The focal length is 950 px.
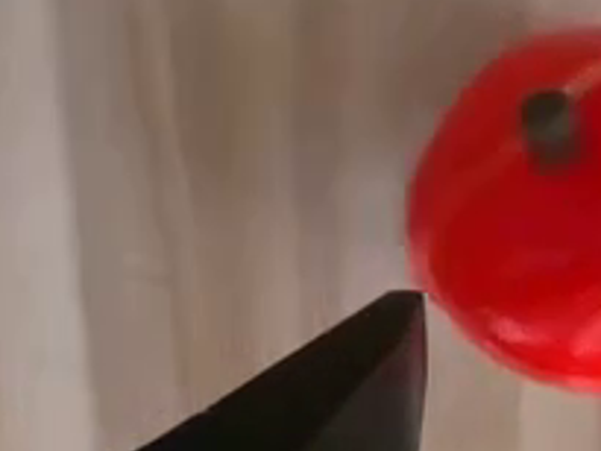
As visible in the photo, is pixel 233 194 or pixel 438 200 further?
pixel 233 194

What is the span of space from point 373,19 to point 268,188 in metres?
0.04

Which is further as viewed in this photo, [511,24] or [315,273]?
[315,273]

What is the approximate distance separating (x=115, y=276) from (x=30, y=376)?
0.03m

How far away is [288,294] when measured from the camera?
197mm

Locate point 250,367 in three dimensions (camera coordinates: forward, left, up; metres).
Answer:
(0.204, 0.009, -0.029)

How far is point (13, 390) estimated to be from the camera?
218 millimetres

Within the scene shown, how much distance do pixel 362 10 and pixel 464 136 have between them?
4.4cm

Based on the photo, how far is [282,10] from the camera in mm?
180

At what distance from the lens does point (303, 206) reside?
7.50 inches

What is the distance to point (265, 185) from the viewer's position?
19.1cm

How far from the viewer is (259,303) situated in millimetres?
199

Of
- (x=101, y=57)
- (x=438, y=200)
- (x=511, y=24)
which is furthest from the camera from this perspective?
(x=101, y=57)

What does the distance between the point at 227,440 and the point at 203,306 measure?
0.419 feet

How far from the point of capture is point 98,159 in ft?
0.65

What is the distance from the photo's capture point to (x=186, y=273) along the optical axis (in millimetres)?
201

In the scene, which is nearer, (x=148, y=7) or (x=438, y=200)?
(x=438, y=200)

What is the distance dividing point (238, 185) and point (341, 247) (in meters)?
0.02

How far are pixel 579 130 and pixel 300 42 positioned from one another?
2.78 inches

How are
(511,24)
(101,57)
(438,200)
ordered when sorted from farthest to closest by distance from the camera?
(101,57)
(511,24)
(438,200)

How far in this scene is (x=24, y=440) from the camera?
0.22m

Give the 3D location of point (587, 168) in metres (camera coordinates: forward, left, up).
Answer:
(0.124, -0.038, 0.008)

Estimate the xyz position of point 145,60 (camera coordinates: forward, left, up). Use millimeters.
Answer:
(190, 28, 31)
